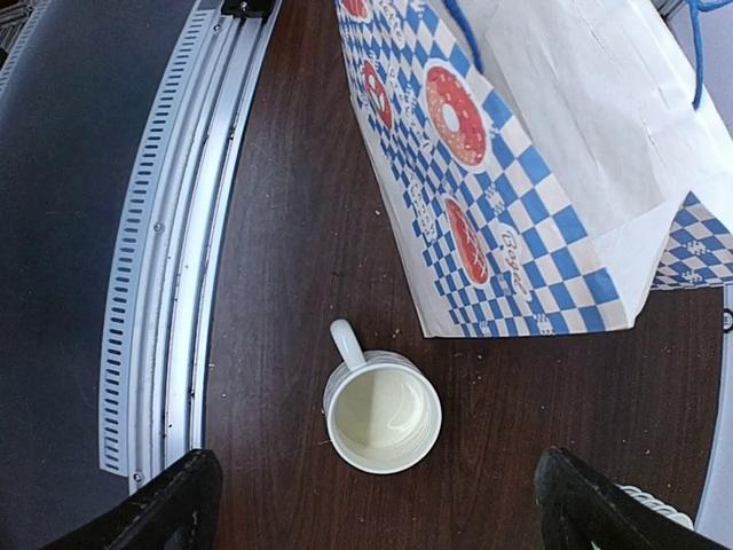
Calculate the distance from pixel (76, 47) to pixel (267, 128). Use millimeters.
374
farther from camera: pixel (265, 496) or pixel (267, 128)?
pixel (267, 128)
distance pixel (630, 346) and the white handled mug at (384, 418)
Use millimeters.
313
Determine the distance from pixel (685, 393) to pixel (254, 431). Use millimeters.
553
